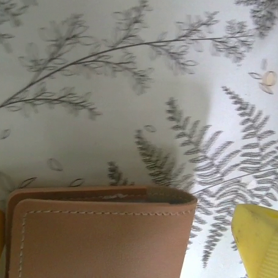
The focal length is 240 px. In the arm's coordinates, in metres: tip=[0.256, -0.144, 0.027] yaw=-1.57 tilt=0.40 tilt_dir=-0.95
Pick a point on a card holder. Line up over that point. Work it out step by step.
Card holder: at (100, 235)
Spot straight below the gripper: (118, 218)
Error right in the picture ≈ -0.009 m
Error up in the picture ≈ -0.003 m
Picture right, in the arm's axes = (cos(yaw), sin(yaw)) = (cos(-1.57), sin(-1.57)) = (0.001, -1.000)
Picture up, in the arm's axes = (-sin(yaw), cos(yaw)) = (1.000, 0.001)
Move = error right × picture right + error up × picture up = -0.009 × (0.001, -1.000) + (-0.003) × (1.000, 0.001) = (-0.003, 0.009) m
Goal = tip + move = (0.256, -0.144) + (-0.003, 0.009) = (0.253, -0.135) m
Distance to move = √((-0.003)² + 0.009²) = 0.009 m
Lined up to begin with (within 0.02 m)? 0.009 < 0.02, so yes
